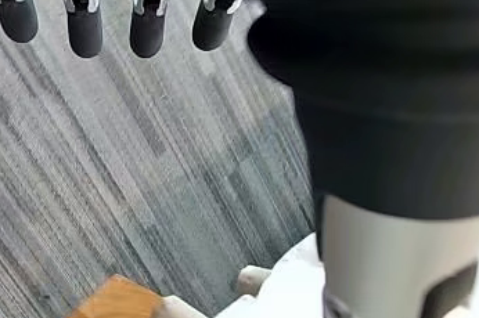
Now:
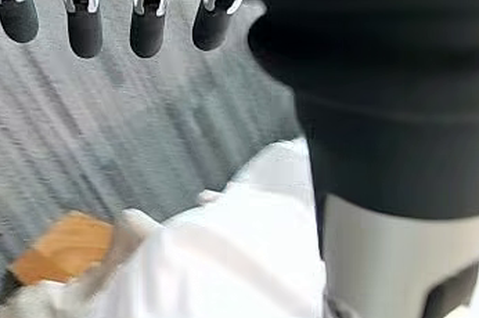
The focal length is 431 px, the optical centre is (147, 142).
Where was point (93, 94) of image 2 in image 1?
[136, 162]
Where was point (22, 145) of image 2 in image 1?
[71, 211]
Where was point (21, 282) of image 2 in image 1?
out of view
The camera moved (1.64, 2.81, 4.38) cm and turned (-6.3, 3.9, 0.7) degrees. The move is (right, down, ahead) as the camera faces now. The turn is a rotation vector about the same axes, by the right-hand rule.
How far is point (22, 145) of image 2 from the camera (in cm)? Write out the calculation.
Match in image 1: (71, 211)
Lens distortion: small
With the camera's turn undone = (71, 211) rotated by (6.3, -3.9, -0.7) degrees = (42, 165)
Disparity in x = 42 - 22 = 20 px
Pixels from centre = 42 - 147 = -105 px
Depth = (focal length * move right - pixels from centre * move ahead) / disparity = (431 * 1.64 - (-105) * 4.38) / 20 = (706.84 - (-459.9)) / 20 = 1166.74 / 20 = 58.3 cm
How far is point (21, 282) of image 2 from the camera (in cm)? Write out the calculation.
Match in image 1: out of view, so can't triangulate
Estimated depth: about 59.5 cm
